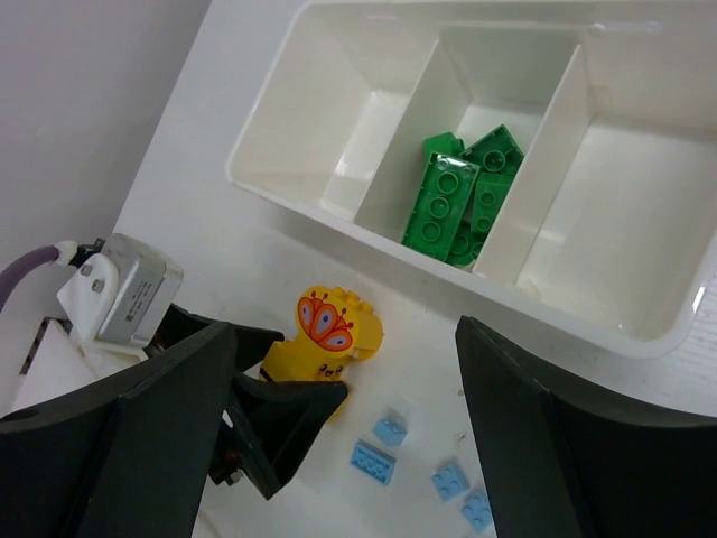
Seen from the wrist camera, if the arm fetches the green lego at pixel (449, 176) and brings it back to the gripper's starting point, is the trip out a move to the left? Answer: no
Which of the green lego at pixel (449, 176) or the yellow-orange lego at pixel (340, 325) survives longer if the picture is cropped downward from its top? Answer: the yellow-orange lego
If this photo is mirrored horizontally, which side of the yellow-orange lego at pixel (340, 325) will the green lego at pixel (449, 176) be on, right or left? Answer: left
